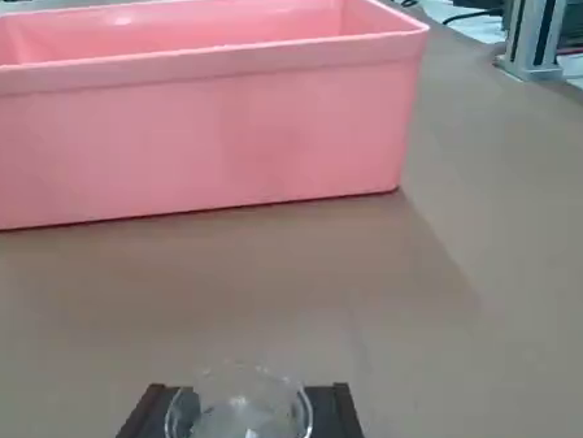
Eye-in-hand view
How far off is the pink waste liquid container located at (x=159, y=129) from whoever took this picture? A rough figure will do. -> 29 centimeters
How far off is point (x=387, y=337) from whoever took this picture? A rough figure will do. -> 22 centimeters
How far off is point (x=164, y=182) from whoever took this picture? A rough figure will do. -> 31 centimeters
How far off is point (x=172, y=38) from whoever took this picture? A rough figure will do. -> 49 centimeters
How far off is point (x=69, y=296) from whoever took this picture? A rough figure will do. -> 26 centimeters
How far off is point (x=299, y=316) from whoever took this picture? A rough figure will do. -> 24 centimeters
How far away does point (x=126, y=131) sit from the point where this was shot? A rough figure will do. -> 29 centimeters
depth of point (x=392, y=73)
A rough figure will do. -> 29 centimeters
